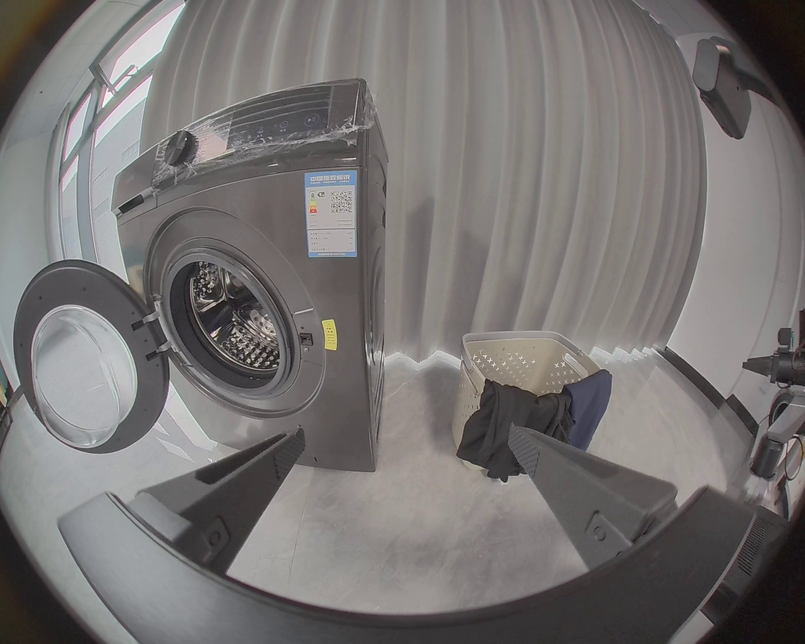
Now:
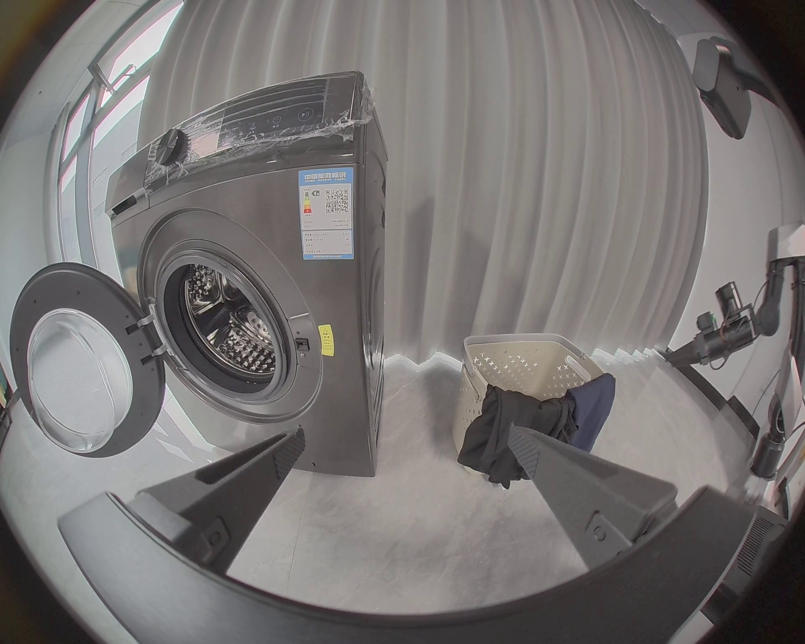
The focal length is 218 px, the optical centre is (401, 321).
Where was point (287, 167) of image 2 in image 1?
[293, 169]
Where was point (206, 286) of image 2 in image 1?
[210, 284]
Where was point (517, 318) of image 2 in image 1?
[515, 316]
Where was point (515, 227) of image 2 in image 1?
[513, 227]
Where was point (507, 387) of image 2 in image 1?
[505, 382]
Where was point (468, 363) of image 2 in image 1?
[467, 359]
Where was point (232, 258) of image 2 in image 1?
[239, 256]
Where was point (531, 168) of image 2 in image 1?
[529, 169]
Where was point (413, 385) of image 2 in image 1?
[412, 382]
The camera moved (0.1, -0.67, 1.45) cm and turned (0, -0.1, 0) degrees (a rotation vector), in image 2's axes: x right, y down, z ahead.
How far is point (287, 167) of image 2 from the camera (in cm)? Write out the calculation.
In image 1: (293, 169)
Lens distortion: too large to triangulate
Depth by eye ≈ 20.7 cm
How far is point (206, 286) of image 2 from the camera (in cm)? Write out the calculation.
In image 1: (210, 284)
Lens distortion: too large to triangulate
Depth by eye ≈ 54.5 cm
